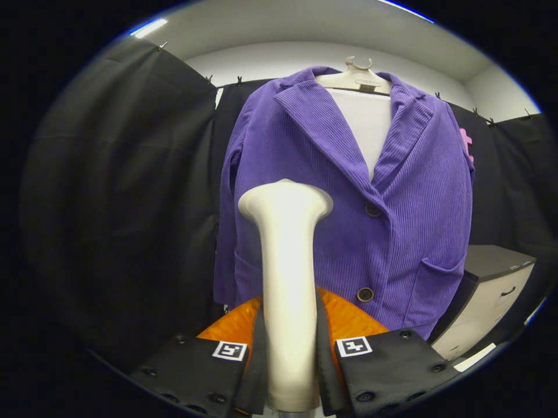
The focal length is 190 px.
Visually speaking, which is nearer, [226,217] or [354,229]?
[354,229]

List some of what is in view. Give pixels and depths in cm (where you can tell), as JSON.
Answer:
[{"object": "cabinet", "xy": [489, 296]}, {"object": "steamer", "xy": [286, 279], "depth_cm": 10.9}]

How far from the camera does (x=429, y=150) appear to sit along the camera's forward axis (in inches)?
8.00

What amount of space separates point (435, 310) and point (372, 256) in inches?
7.09

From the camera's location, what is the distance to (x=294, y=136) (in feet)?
0.77

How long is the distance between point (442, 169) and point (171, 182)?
901 millimetres

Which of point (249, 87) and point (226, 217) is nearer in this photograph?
point (226, 217)

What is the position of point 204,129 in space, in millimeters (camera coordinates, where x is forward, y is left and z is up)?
(930, 427, 513)

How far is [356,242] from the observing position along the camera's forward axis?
0.21 m

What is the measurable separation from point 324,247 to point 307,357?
0.17 m

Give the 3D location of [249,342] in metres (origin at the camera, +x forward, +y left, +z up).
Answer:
(0.068, 0.016, -0.073)

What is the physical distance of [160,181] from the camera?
0.68 m

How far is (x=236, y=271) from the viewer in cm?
23.9

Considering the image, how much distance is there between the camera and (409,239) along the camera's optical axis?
0.20m

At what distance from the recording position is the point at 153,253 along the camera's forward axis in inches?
25.79

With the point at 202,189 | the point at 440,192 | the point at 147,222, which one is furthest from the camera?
the point at 202,189

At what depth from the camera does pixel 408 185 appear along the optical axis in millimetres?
207

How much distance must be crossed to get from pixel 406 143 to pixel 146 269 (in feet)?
3.03
